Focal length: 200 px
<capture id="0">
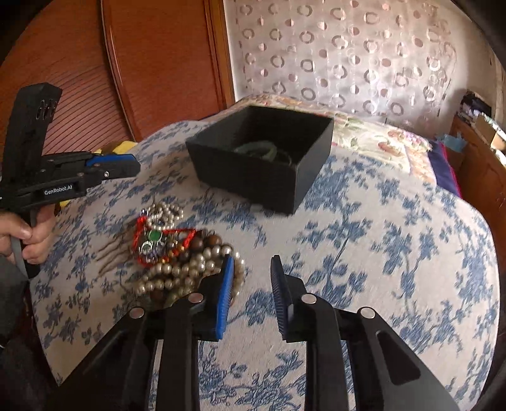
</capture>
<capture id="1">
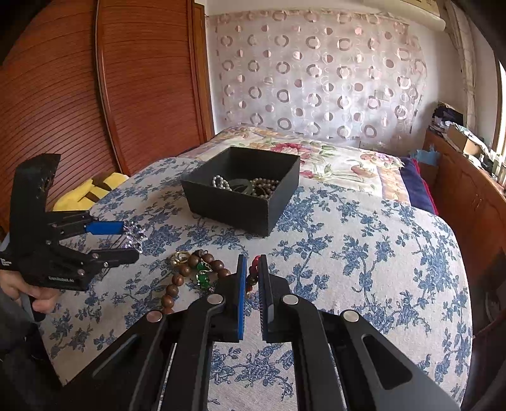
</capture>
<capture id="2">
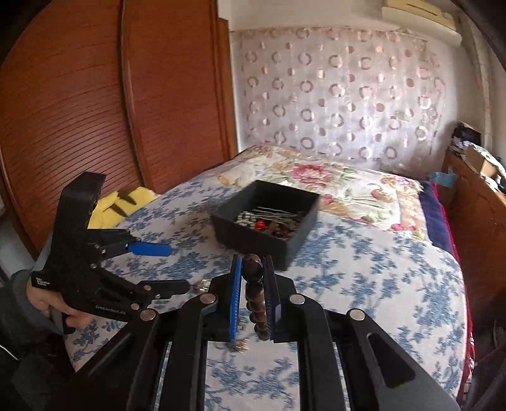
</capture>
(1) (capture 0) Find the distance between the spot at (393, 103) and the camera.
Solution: 127.3 centimeters
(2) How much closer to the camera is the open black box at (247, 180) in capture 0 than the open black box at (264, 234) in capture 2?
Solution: 5.5 centimeters
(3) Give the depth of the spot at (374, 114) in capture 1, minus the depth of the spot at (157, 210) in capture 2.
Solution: 106.6 centimeters
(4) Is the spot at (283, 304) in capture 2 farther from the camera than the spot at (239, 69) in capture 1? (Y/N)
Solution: N
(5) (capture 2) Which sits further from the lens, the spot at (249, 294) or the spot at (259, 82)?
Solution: the spot at (259, 82)
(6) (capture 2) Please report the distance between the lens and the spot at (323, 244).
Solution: 28.7 centimeters
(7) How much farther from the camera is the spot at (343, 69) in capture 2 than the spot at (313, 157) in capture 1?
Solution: 27.0 centimeters
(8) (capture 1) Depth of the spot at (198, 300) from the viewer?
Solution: 7.6 centimeters
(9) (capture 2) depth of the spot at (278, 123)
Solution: 204.7 centimeters
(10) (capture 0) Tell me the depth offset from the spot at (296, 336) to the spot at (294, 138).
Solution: 18.2 centimeters
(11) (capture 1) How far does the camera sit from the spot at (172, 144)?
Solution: 112.7 centimeters
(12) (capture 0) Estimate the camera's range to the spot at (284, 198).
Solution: 16.6 centimeters
